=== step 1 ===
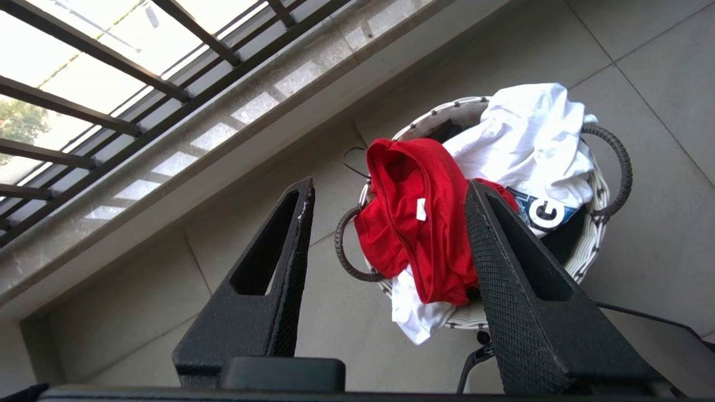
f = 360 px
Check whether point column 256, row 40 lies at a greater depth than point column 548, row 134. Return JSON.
{"estimate": true}
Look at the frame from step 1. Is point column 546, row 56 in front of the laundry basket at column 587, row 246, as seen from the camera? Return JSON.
{"estimate": false}
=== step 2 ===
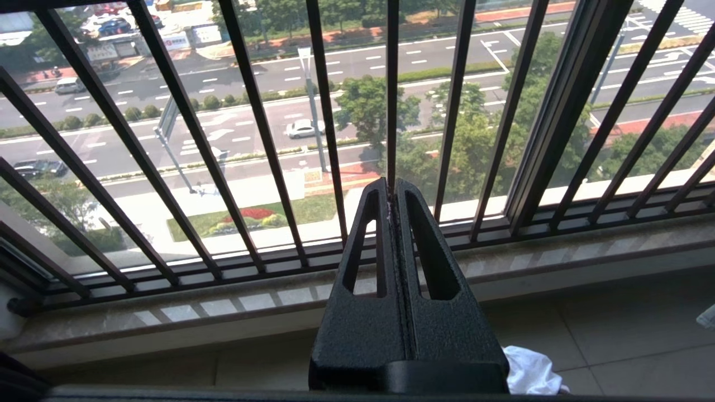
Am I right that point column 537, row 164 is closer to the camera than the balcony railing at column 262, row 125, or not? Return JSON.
{"estimate": false}
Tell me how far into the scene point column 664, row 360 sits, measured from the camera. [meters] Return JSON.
{"estimate_m": 1.170}
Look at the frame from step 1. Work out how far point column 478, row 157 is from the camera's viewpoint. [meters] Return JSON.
{"estimate_m": 0.584}
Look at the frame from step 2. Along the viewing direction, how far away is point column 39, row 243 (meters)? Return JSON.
{"estimate_m": 0.941}
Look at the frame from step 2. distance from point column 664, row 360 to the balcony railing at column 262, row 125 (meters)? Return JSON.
{"estimate_m": 1.445}
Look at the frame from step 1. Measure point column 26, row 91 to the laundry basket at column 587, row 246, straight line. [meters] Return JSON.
{"estimate_m": 0.905}
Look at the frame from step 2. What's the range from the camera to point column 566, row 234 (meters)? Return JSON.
{"estimate_m": 1.155}
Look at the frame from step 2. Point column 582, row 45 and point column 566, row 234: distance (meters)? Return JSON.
{"estimate_m": 0.652}
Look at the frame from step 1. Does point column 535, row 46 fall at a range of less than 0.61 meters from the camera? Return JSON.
{"estimate": false}
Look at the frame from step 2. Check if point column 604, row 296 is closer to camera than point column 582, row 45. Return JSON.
{"estimate": false}
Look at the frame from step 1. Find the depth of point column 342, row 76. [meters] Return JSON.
{"estimate_m": 0.792}
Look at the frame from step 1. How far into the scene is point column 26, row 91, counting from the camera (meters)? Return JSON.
{"estimate_m": 0.574}
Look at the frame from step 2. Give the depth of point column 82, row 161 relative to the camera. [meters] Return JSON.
{"estimate_m": 0.774}
